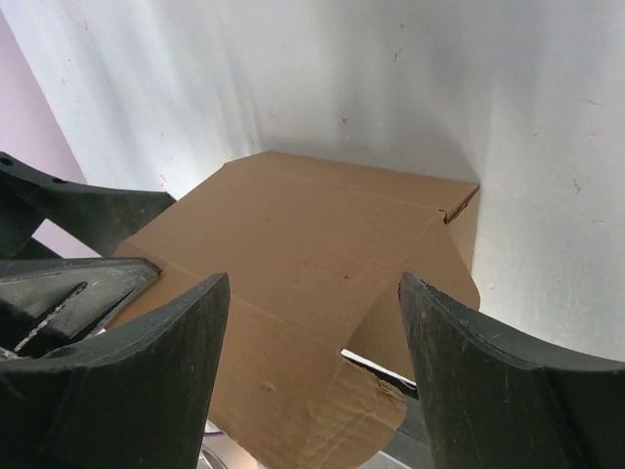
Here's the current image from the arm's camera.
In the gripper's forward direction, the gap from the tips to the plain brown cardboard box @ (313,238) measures 1.7 inches.
